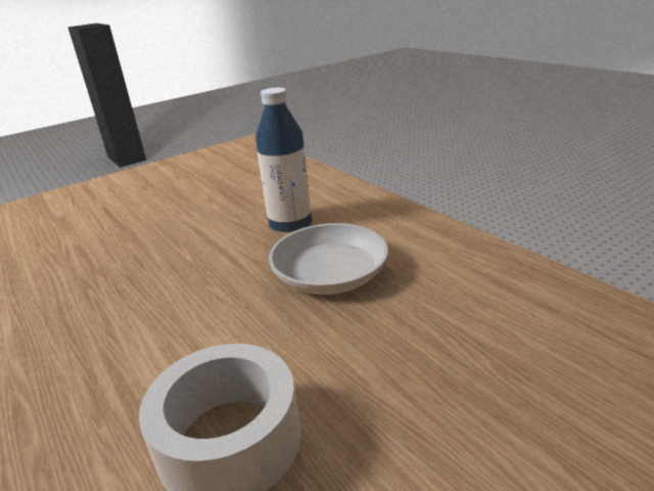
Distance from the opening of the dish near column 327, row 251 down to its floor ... 2.0 centimeters
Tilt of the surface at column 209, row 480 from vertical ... 0 deg
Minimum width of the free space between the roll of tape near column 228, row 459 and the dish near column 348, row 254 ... 11.9 centimeters
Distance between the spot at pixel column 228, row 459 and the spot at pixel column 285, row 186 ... 38.1 centimeters
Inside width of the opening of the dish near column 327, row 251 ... 12.5 centimeters
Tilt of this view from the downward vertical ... 60 deg
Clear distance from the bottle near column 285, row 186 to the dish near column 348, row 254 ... 4.6 centimeters
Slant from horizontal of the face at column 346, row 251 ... 0 deg
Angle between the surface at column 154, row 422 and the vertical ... 90 deg
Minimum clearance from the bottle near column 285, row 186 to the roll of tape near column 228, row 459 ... 27.5 centimeters
